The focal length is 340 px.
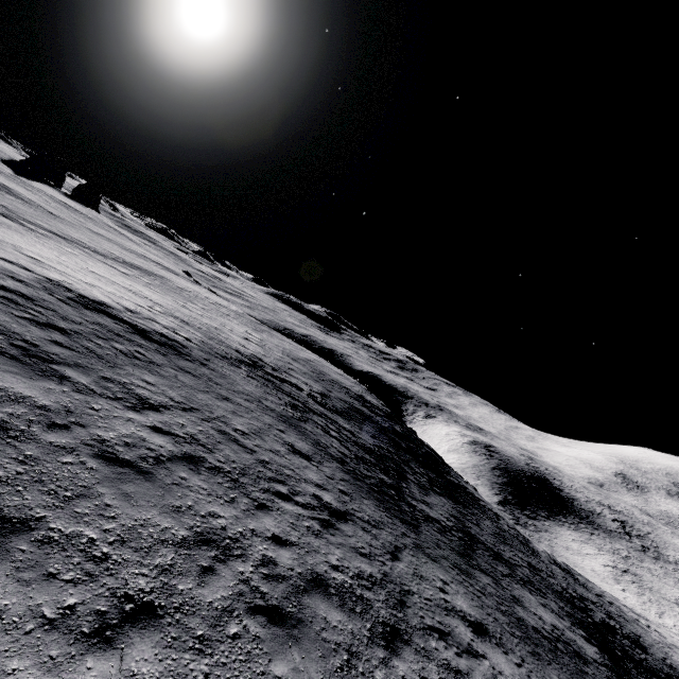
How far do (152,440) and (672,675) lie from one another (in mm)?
34532

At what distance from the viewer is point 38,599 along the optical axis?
13.4 ft

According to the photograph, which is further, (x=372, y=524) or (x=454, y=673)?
(x=372, y=524)

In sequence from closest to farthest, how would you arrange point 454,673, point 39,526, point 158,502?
point 39,526 → point 158,502 → point 454,673

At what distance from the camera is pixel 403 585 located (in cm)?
991

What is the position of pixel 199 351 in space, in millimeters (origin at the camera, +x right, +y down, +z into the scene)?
(-6947, 608, 16906)

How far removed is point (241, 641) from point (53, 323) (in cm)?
1062

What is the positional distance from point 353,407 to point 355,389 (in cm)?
720

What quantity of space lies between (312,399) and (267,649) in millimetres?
16726

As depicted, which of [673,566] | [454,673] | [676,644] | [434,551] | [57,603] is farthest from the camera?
[673,566]

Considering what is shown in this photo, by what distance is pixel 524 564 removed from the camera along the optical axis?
21844 mm

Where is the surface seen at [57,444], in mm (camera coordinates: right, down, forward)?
(-5305, 1968, 6395)

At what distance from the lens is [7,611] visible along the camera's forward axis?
3.82 metres

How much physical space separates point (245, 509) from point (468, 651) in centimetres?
724

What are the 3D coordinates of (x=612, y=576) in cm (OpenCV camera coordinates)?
(4589, 3983, 5703)

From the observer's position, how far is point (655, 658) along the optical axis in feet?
73.7

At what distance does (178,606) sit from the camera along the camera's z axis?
5.07 m

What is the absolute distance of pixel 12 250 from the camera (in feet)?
50.6

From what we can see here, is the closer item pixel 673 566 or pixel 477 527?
pixel 477 527

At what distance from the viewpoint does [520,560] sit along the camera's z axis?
22016 mm

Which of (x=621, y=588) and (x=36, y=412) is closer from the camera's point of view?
(x=36, y=412)

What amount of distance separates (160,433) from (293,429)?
23.6ft

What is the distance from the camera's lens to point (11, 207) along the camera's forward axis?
26.5 metres
